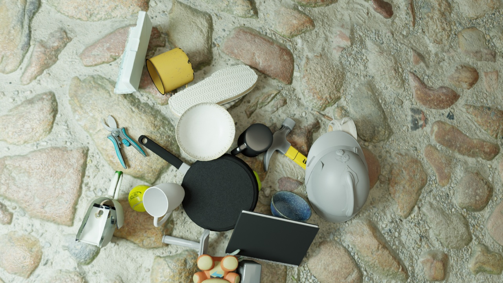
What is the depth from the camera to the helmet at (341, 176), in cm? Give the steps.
Edges: (337, 130), (337, 222)
True size parallel to the image plane ≈ 24.5 cm
Apparent size = 222 - 130 = 92 px
Focal length ≈ 360 px
Distance = focal length × true size / apparent size = 360 × 24.5 / 92 = 95.9 cm
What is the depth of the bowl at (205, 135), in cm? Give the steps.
Edges: (175, 131), (235, 131)
True size parallel to the image plane ≈ 15.0 cm
Apparent size = 235 - 175 = 60 px
Distance = focal length × true size / apparent size = 360 × 15.0 / 60 = 90.0 cm
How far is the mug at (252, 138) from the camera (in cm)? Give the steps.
Edges: (234, 155), (265, 125)
True size parallel to the image plane ≈ 11.7 cm
Apparent size = √((265 - 234)² + (155 - 125)²) = 43 px
Distance = focal length × true size / apparent size = 360 × 11.7 / 43 = 98.0 cm
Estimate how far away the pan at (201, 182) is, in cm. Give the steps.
Edges: (144, 135), (207, 229)
True size parallel to the image plane ≈ 29.2 cm
Apparent size = √((207 - 144)² + (229 - 135)²) = 113 px
Distance = focal length × true size / apparent size = 360 × 29.2 / 113 = 93.0 cm
